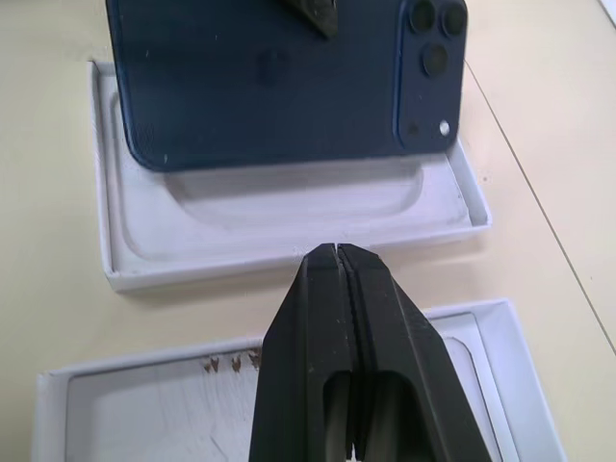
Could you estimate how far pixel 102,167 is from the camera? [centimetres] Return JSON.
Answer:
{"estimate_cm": 17.6}
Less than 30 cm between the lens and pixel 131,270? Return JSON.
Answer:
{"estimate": true}
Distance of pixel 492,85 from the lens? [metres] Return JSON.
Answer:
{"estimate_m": 0.288}
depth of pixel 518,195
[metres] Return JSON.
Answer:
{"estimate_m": 0.246}
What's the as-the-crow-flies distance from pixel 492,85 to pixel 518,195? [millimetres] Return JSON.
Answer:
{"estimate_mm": 98}
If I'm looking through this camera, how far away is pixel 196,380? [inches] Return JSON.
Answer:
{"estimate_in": 6.5}
